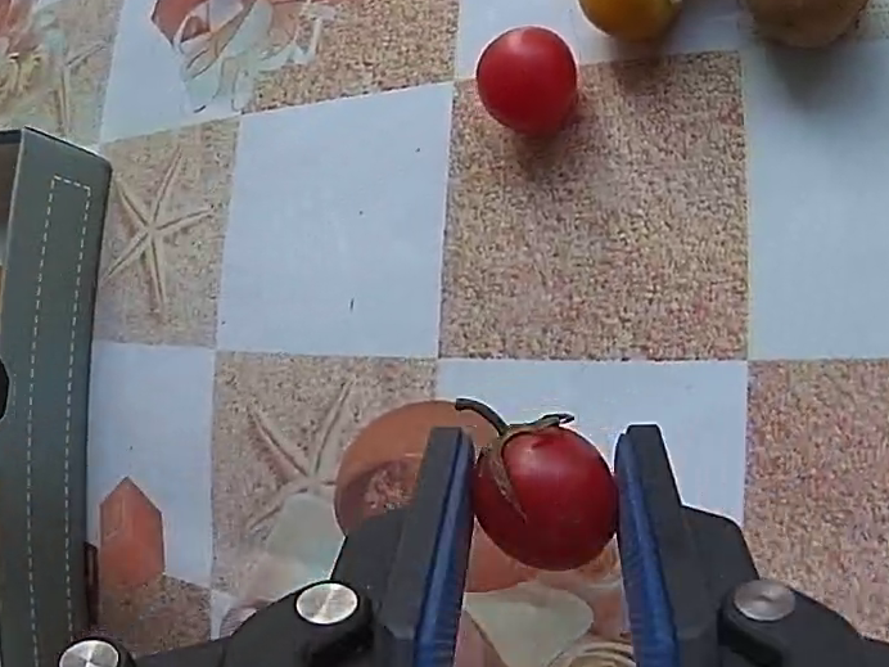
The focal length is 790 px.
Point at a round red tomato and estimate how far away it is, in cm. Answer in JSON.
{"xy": [527, 75], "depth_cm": 15.4}
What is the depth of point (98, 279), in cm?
21.5
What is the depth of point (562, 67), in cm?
15.5
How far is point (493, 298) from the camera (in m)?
0.166
